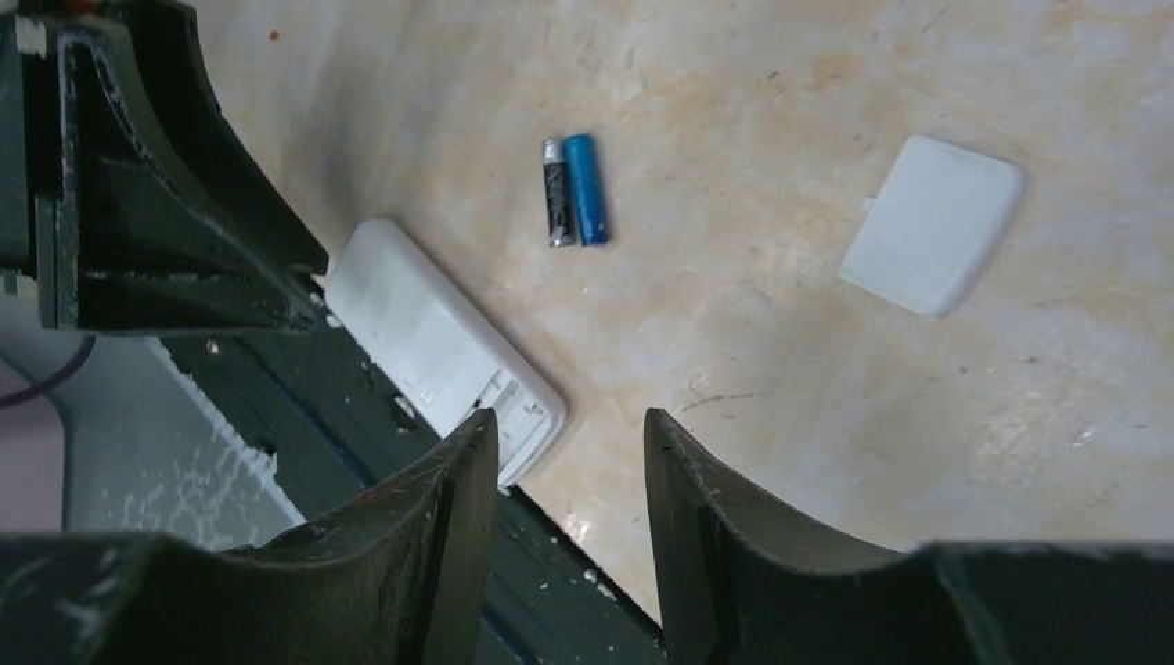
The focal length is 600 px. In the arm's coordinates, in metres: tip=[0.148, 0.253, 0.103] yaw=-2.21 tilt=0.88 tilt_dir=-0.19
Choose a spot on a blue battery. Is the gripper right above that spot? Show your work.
Blue battery: pixel (589, 204)
Spot straight below the gripper: (686, 367)
Gap right in the image: about -0.037 m
Gap up in the image: about 0.062 m
Image right, in the arm's axes = (cos(yaw), sin(yaw)) = (cos(-2.21), sin(-2.21)) = (-0.597, -0.803)
Image up, in the arm's axes = (-sin(yaw), cos(yaw)) = (0.803, -0.597)
Move = gap right * image right + gap up * image up = -0.037 * (-0.597, -0.803) + 0.062 * (0.803, -0.597) = (0.072, -0.007) m
Target = tip + move = (0.148, 0.253) + (0.072, -0.007) = (0.220, 0.246) m
Length of the move = sqrt(0.072^2 + (-0.007)^2) = 0.072 m
Lined up (within 0.02 m)? 0.072 >= 0.02, so no
